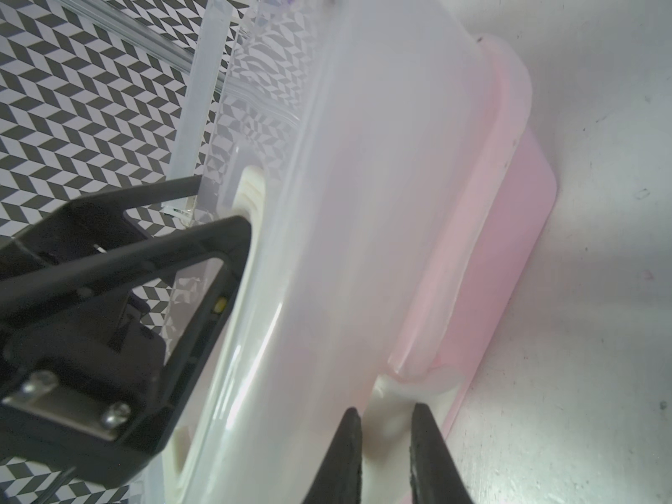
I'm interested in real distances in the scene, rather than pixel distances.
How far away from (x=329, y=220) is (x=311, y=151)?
0.016m

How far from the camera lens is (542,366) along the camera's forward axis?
0.407 ft

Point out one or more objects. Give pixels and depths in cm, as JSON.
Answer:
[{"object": "pink toolbox", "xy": [509, 269], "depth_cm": 13.5}, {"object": "cream latch", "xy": [400, 395], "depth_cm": 8.3}]

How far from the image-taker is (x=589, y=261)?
118 millimetres

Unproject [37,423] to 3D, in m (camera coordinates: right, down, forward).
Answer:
(-0.083, 0.045, 0.084)

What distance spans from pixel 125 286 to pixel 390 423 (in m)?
0.091

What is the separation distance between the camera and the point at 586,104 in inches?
5.16

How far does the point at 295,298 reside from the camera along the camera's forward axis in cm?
7.4

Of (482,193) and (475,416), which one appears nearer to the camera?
(482,193)

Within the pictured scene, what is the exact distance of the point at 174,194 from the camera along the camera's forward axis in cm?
17.9

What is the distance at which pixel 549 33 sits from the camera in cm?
15.1

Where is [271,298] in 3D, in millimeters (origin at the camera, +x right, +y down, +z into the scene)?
(-16, 11, 75)

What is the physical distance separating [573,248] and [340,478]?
135 mm

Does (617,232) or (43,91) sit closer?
(617,232)

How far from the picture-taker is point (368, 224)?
0.243ft

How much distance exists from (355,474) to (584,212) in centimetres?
14.1

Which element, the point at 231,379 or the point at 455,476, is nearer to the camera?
the point at 455,476

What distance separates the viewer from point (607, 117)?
0.405 feet
